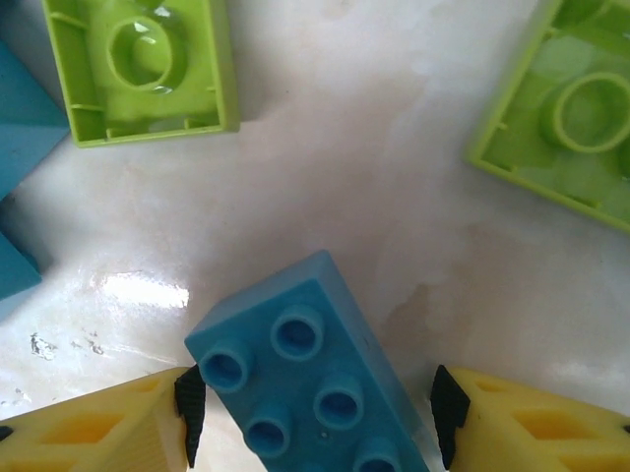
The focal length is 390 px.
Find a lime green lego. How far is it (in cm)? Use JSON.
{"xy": [145, 66], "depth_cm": 7.7}
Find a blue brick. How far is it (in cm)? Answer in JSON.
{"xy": [289, 354], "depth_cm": 6.9}
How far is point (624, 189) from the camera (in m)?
0.074
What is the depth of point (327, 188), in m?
0.086
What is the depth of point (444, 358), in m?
0.092
